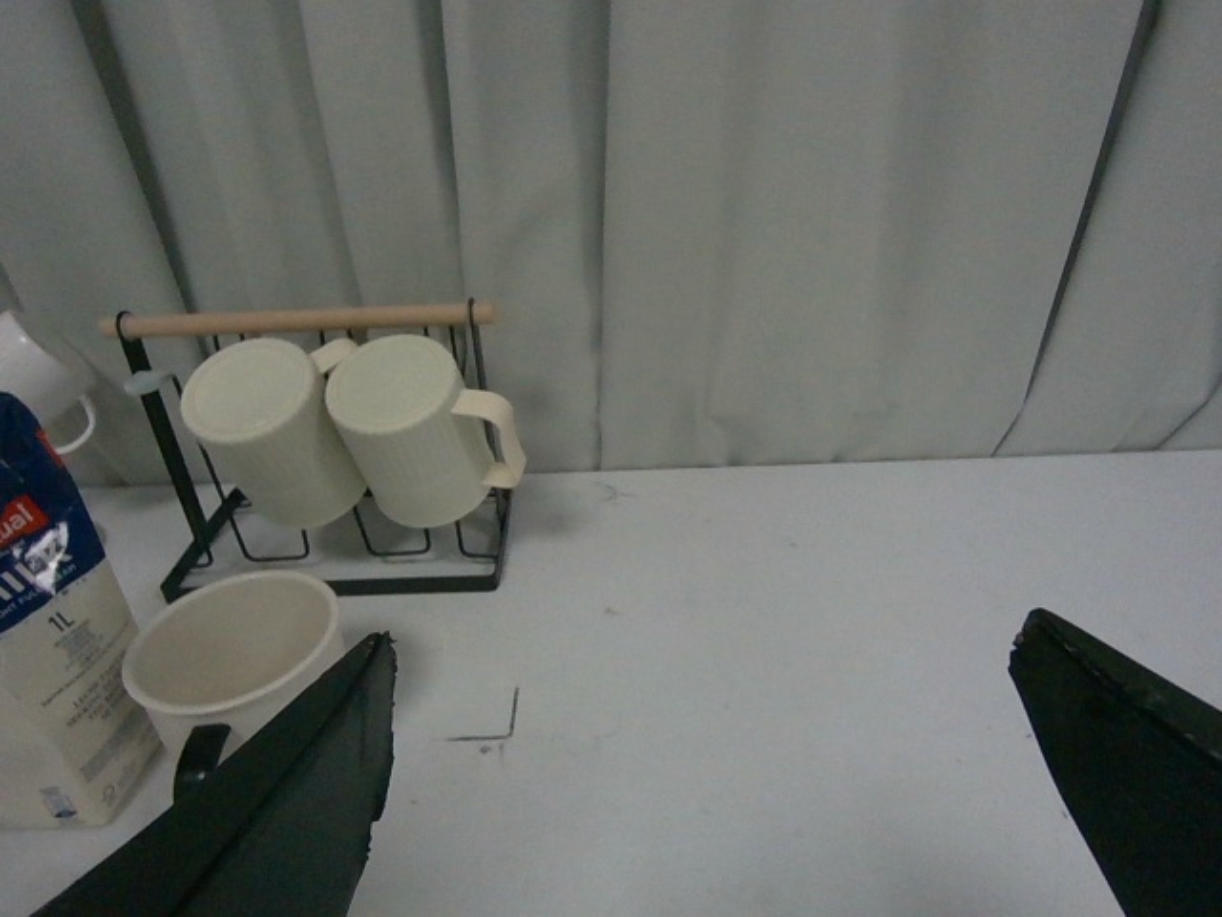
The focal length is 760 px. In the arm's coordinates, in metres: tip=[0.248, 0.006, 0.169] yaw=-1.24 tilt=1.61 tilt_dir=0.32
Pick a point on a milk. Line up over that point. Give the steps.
Milk: pixel (56, 652)
Going straight down, the gripper lands: below the picture
Gap right in the picture: about -0.250 m
Gap up in the picture: about 0.171 m
Picture right, in the arm's axes = (cos(yaw), sin(yaw)) = (cos(-1.24), sin(-1.24)) = (0.325, -0.946)
Picture up, in the arm's axes = (-sin(yaw), cos(yaw)) = (0.946, 0.325)
Move = gap right * picture right + gap up * picture up = -0.250 * (0.325, -0.946) + 0.171 * (0.946, 0.325) = (0.081, 0.292) m
Goal = tip + move = (0.248, 0.006) + (0.081, 0.292) = (0.329, 0.298) m
Distance to move = sqrt(0.081^2 + 0.292^2) = 0.303 m
Lined up to begin with (within 0.02 m)? 0.303 >= 0.02, so no
